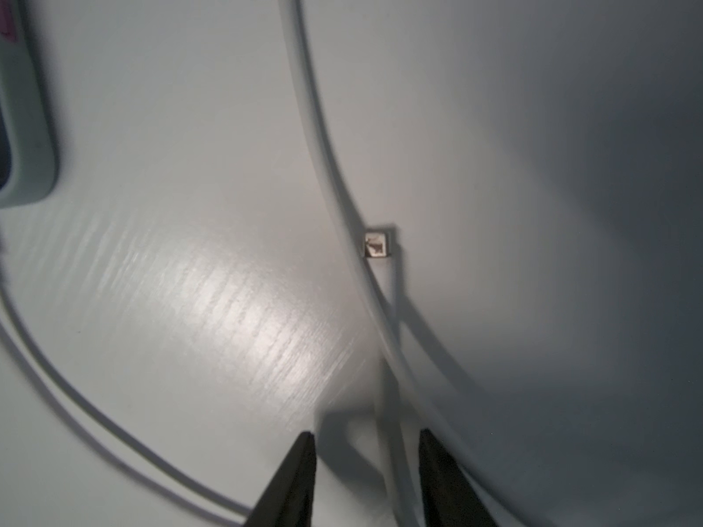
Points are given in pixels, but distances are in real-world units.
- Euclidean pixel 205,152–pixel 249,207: 2.0 centimeters.
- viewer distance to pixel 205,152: 9.2 centimeters.
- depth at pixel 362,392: 9.4 centimeters.
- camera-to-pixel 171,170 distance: 9.4 centimeters.
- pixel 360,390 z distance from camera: 9.5 centimeters.
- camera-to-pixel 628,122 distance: 8.0 centimeters.
